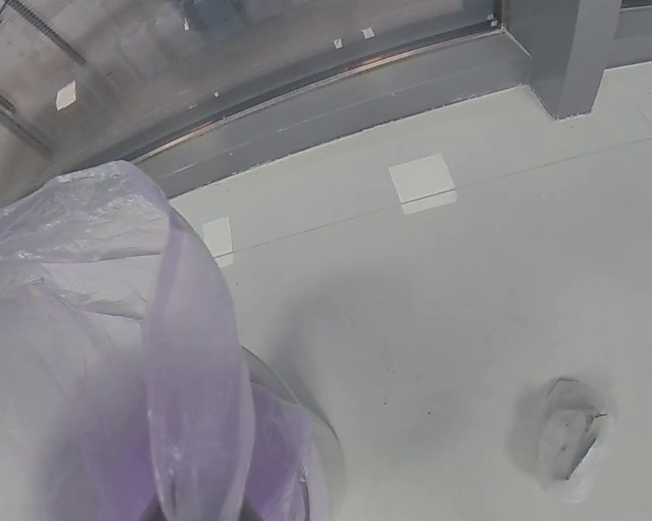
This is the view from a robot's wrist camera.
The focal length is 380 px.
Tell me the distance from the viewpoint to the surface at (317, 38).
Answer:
53.1 centimeters
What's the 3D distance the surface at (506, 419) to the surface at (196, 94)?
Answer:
62.2 centimeters
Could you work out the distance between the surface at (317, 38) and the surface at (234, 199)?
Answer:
27.5 centimeters
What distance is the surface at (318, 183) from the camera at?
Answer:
54.6 centimeters
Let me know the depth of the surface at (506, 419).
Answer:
37.6 centimeters
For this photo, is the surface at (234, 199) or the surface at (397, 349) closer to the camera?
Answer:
The surface at (397, 349)
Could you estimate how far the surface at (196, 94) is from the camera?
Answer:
57.1 centimeters
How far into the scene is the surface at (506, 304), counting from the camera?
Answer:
42.7 centimeters
